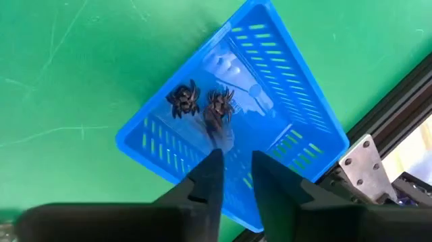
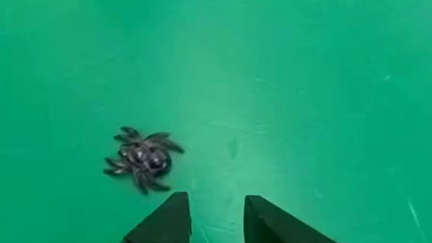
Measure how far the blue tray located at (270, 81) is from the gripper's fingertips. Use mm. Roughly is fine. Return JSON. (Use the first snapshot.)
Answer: {"answer_mm": 82}
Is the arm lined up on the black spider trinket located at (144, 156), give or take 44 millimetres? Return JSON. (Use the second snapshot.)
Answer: {"answer": true}
